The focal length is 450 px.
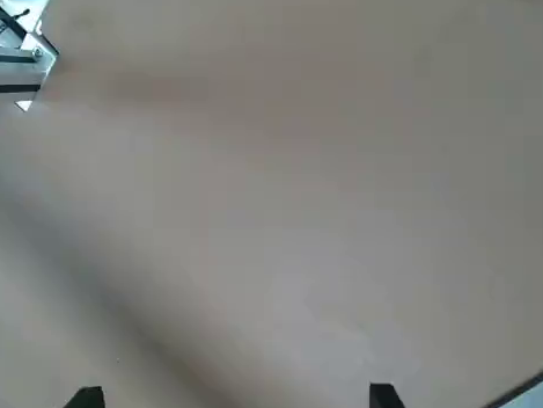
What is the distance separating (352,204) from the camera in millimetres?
426

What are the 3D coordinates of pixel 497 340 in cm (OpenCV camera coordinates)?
(21.4, 12.9, 41.8)

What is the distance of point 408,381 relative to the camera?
0.455 meters

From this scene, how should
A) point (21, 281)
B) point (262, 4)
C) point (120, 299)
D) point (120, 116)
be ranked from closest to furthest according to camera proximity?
point (262, 4), point (120, 116), point (120, 299), point (21, 281)

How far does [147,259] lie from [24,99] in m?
0.214

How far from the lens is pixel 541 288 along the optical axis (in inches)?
15.56

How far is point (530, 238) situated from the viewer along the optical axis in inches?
15.26

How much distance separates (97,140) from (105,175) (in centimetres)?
3.8

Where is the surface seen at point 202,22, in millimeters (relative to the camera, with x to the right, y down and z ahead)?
(-64, -167, 423)

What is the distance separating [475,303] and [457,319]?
0.023 metres

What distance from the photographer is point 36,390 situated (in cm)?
62.5

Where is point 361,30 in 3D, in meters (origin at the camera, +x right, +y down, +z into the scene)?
(0.076, -0.145, 0.386)

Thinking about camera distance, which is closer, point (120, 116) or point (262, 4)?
point (262, 4)

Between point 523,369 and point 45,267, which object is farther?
point 45,267

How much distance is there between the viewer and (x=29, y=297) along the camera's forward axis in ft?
1.904

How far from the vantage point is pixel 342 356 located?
0.470m

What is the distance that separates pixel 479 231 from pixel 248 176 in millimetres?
220

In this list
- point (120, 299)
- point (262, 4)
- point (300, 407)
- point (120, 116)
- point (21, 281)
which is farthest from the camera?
point (21, 281)

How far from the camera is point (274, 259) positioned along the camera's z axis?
0.464 m

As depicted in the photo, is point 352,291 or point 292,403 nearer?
point 352,291

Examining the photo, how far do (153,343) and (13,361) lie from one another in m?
0.247

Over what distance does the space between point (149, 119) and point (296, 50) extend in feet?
0.545

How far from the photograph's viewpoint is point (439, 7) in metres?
0.366
